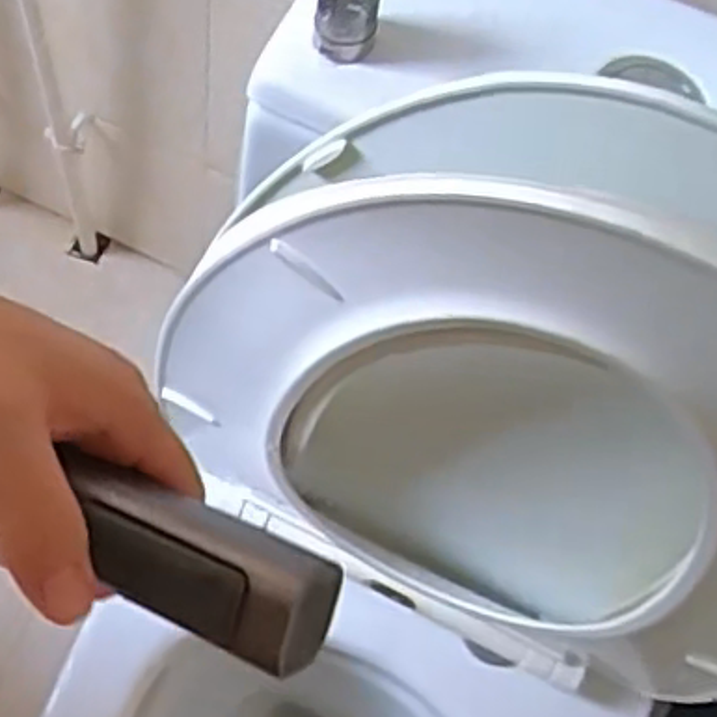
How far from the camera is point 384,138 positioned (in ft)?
1.451

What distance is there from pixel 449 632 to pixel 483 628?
0.027m

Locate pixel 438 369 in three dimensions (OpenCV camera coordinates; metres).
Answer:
(0.036, 0.003, 0.506)

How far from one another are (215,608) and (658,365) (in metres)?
0.197

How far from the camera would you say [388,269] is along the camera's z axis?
1.370 feet

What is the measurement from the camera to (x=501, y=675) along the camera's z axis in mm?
766

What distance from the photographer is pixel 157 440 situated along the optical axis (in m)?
0.310

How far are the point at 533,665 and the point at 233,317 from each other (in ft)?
1.254

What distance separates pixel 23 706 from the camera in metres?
1.097

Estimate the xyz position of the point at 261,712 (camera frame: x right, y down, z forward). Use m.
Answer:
(-0.087, 0.293, 0.931)

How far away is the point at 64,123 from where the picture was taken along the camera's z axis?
977 mm

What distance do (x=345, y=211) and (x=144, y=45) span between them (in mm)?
561

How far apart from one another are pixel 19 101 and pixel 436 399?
658 mm

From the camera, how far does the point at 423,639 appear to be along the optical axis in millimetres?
759

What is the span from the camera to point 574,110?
394 mm

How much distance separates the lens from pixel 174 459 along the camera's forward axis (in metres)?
0.315

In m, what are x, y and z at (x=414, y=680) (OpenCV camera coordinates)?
(0.033, 0.215, 0.763)
